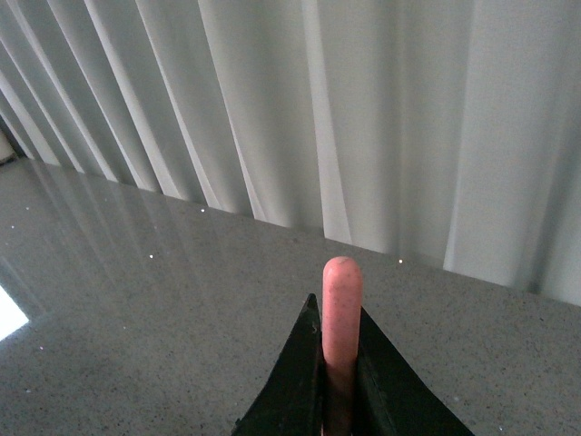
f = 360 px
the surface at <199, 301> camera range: 21.3 in
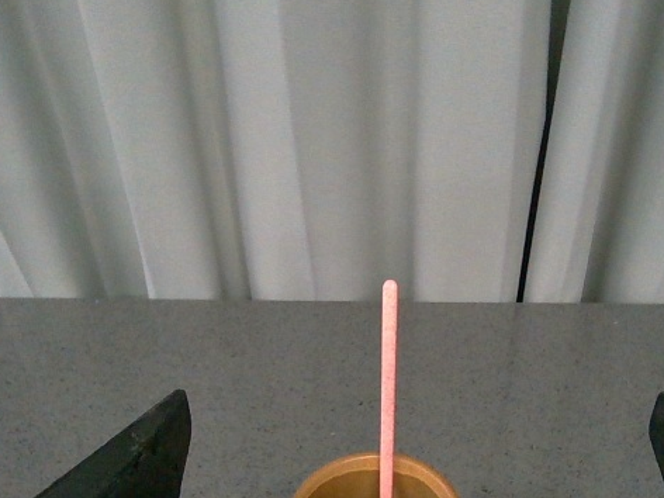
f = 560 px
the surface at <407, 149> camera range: 23.3 in
